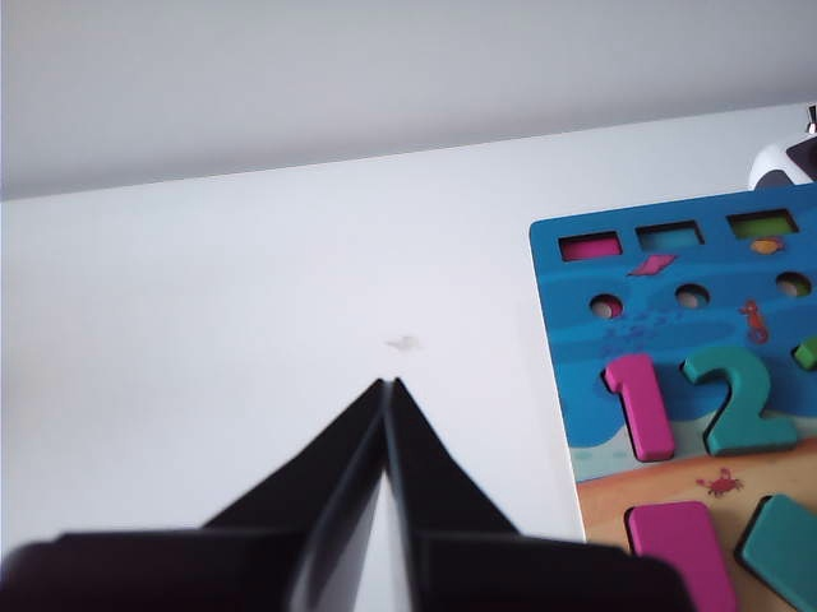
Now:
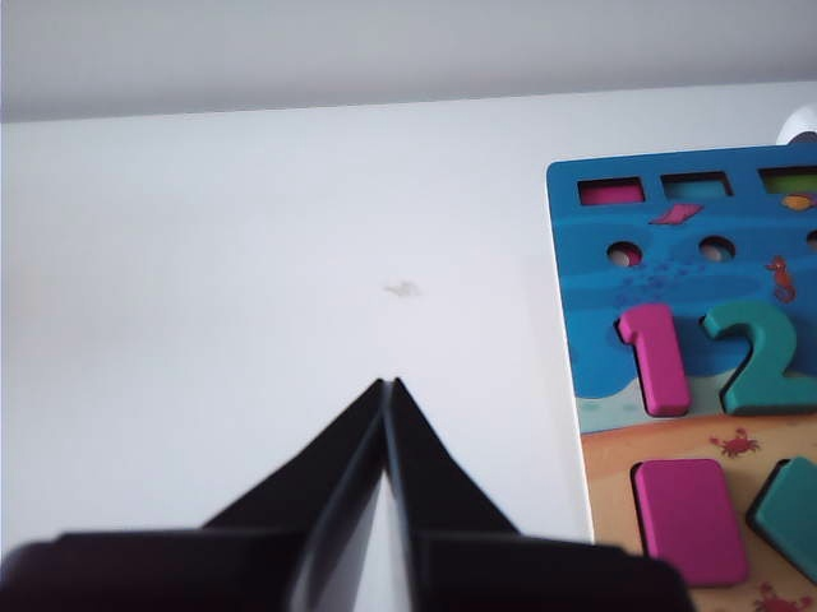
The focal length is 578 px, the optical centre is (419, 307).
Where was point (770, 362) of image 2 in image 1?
[747, 404]
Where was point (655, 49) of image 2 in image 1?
[630, 92]
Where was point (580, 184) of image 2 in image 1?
[561, 240]
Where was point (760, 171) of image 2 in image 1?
[729, 218]
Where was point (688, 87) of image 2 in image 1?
[665, 125]
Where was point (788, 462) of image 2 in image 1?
[770, 498]
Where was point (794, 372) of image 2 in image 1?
[771, 412]
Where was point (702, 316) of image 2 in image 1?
[682, 363]
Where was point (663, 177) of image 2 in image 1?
[638, 230]
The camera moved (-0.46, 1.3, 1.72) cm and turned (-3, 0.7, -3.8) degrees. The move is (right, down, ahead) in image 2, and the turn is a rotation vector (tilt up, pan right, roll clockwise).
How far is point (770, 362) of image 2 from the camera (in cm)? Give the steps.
Match in image 1: (747, 404)
Lens distortion: small
Corrected for the turn = (747, 404) rotated by (3, -0.7, 3.8) degrees = (729, 394)
Shift in x = 729 - 770 = -41 px
Pixels from centre = 729 - 419 = 310 px
Depth = (focal length · move right - pixels from centre · move ahead) / shift = (578 · (-0.46) - 310 · 1.72) / (-41) = (-265.88 - 533.2) / (-41) = -799.08 / (-41) = 19.5 cm
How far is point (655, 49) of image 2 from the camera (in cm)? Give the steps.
Match in image 1: (630, 92)
Lens distortion: small
Corrected for the turn = (630, 92) rotated by (3, -0.7, 3.8) degrees = (641, 73)
Shift in y = 73 - 49 = 24 px
Pixels from centre = 73 - 307 = -234 px
Depth = (focal length · move down - pixels from centre · move ahead) / shift = (578 · 1.3 - (-234) · 1.72) / 24 = (751.4 - (-402.48)) / 24 = 1153.88 / 24 = 48.1 cm
